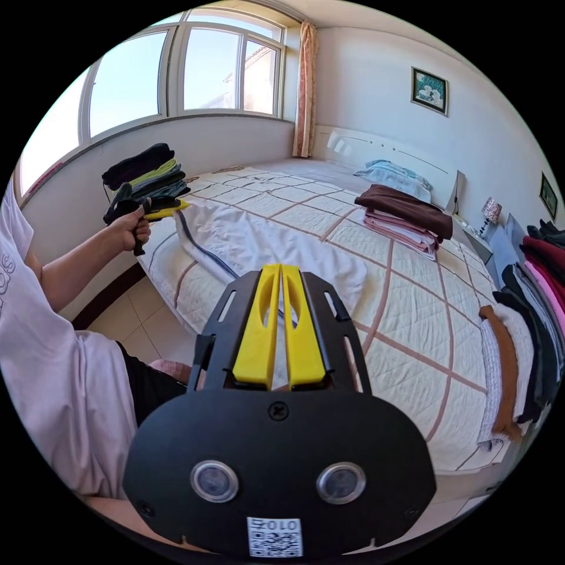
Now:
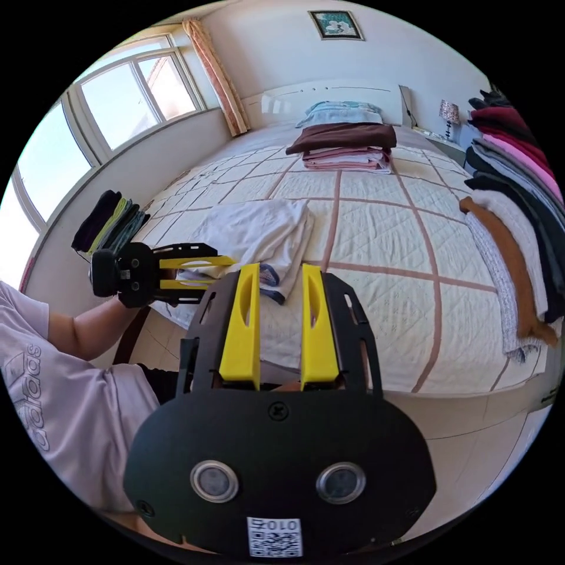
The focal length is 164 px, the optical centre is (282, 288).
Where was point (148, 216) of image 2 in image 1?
[188, 190]
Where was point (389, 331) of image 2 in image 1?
[407, 409]
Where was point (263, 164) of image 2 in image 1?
[322, 198]
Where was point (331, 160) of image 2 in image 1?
[389, 227]
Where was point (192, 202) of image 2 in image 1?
[241, 201]
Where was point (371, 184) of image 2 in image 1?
[417, 265]
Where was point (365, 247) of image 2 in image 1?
[407, 328]
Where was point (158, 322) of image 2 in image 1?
[145, 295]
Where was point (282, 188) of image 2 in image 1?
[339, 233]
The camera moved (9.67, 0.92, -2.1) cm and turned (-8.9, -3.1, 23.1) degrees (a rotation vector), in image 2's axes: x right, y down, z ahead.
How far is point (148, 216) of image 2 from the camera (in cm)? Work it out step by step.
Same point in image 1: (188, 190)
Lens distortion: too large to triangulate
Estimated depth ≈ 68.4 cm
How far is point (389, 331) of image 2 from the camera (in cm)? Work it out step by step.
Same point in image 1: (407, 409)
Lens distortion: too large to triangulate
Estimated depth ≈ 18.0 cm
